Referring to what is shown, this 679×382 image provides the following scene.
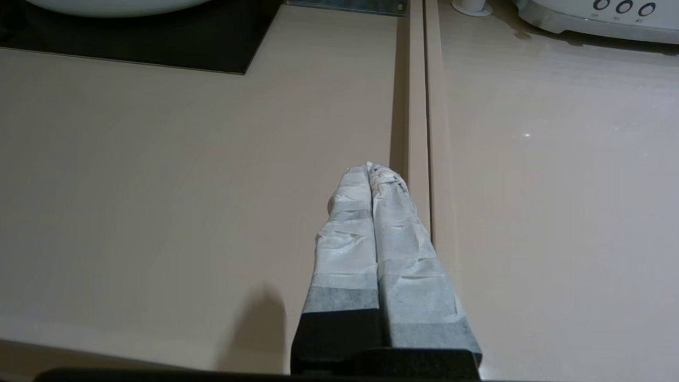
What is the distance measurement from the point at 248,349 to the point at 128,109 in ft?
0.82

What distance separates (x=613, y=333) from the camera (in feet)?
0.66

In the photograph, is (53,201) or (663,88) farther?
(663,88)

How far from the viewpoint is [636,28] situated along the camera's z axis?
36.2cm

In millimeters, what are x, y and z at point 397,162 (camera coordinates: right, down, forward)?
(47, -24, 282)

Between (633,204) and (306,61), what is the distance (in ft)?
1.04

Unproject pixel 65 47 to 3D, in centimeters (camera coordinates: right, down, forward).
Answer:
(-30.1, -15.8, 37.3)

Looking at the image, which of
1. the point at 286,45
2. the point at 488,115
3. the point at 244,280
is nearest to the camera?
the point at 244,280

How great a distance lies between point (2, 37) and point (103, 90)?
169mm

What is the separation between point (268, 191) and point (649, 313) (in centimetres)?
26.4

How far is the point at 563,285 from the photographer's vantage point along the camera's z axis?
0.22 metres

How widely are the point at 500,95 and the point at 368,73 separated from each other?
13.3cm

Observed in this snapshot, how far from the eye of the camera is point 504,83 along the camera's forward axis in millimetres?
344

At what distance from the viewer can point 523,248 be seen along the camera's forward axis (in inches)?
9.20

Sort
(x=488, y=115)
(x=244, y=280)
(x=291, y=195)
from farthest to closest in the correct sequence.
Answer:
(x=488, y=115)
(x=291, y=195)
(x=244, y=280)

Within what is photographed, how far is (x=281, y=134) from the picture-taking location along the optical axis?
29.8 centimetres

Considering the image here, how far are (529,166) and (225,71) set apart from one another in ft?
0.98

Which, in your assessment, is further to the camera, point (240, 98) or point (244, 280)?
point (240, 98)

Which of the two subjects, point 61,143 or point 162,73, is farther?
point 162,73

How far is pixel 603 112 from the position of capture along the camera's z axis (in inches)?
12.58

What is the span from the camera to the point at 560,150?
28.9 centimetres

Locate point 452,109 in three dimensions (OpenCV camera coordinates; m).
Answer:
(0.106, -0.077, 0.320)

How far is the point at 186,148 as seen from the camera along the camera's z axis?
28.7 centimetres
